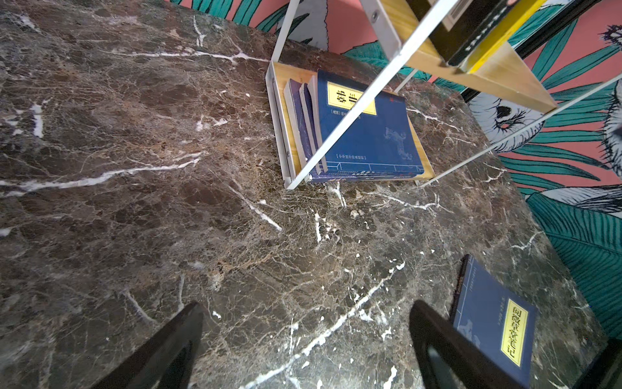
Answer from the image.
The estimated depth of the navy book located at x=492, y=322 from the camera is 34.8 cm.
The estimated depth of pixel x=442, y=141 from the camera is 56.1 cm.
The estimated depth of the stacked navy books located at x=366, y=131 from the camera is 31.8 cm.
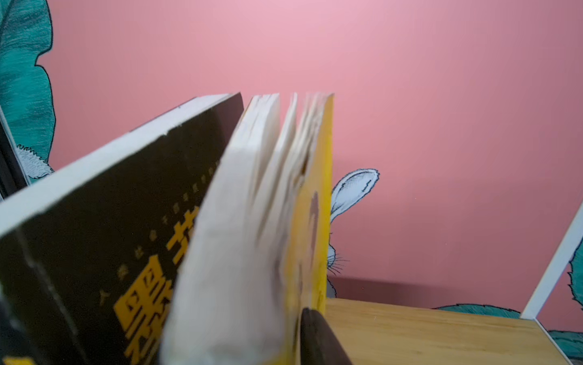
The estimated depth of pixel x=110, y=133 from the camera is 39.5 cm.
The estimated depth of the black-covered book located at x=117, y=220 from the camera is 7.3 cm.
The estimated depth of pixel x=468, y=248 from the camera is 45.5 cm.
